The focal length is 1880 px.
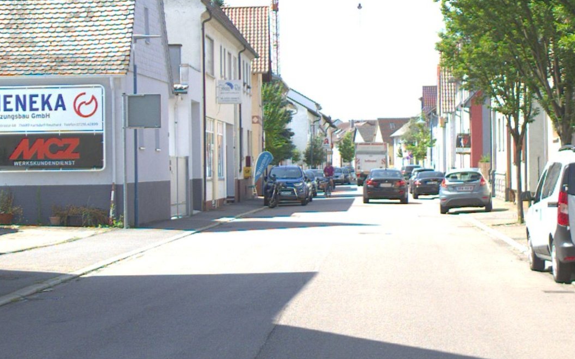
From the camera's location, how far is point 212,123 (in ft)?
211

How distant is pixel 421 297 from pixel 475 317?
254 cm

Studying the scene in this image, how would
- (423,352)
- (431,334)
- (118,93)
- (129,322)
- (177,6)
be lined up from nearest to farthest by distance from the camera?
(423,352)
(431,334)
(129,322)
(118,93)
(177,6)

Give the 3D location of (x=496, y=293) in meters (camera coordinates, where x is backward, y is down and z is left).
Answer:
(-22.80, 1.36, -2.52)

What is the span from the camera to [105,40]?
47.8 metres

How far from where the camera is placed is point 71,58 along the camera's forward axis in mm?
47389

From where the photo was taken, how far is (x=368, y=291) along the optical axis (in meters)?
23.0

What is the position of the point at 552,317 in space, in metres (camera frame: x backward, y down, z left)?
(-19.34, 1.40, -2.71)

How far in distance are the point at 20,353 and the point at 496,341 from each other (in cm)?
421

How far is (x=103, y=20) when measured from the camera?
48261mm

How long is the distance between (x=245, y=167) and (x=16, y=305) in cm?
5786

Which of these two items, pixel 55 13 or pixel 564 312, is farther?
pixel 55 13

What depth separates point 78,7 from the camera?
4852 centimetres

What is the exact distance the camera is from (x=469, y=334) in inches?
684

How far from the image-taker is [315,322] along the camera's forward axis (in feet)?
61.2

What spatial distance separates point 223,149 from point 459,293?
149 feet

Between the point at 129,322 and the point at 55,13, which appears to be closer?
the point at 129,322

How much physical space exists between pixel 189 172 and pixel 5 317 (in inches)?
1427

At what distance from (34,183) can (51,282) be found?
22.1 m

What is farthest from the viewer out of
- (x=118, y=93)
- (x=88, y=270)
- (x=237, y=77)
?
(x=237, y=77)

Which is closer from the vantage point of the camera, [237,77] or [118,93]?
[118,93]

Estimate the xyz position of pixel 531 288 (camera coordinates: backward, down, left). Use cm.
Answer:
(-2387, 136, -308)

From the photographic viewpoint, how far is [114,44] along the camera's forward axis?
47582 mm
